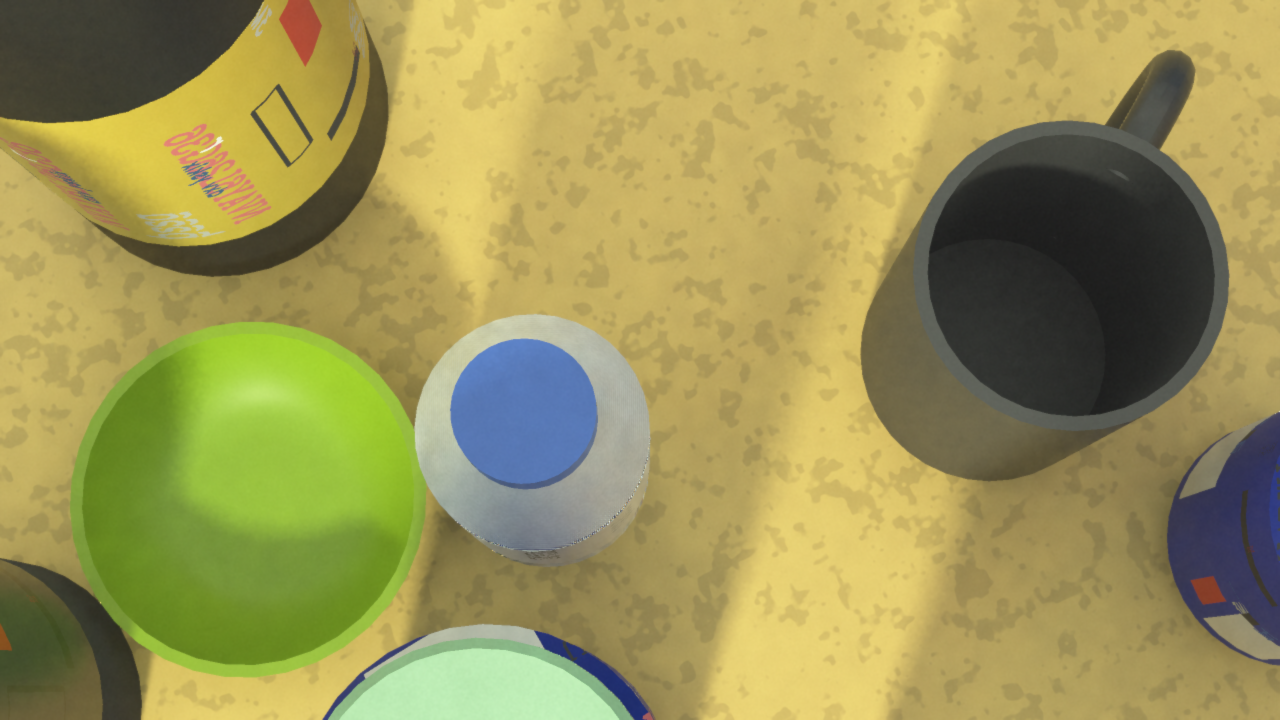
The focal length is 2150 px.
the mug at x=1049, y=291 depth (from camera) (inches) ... 21.8
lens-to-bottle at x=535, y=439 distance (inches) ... 17.3
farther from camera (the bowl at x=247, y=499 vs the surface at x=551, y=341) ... bowl at x=247, y=499
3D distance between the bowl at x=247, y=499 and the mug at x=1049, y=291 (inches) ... 8.3
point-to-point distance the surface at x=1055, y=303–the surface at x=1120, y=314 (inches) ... 1.0
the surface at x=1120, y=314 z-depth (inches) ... 20.8
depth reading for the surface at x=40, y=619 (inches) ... 18.6
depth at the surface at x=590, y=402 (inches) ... 17.3
